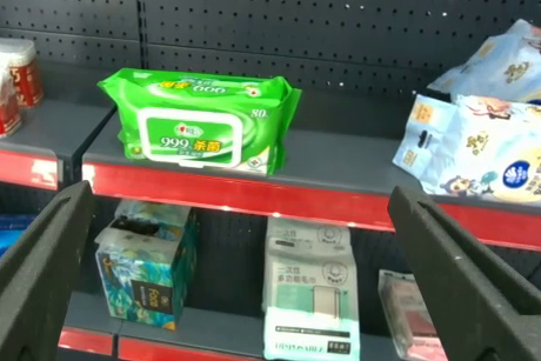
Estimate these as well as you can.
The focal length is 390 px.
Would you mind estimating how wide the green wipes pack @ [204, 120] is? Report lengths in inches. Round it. 4 in
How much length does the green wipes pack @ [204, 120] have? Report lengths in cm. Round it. 19 cm
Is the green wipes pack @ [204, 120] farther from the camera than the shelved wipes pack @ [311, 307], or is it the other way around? the shelved wipes pack
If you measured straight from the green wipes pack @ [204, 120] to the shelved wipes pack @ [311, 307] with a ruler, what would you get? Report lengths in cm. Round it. 45 cm
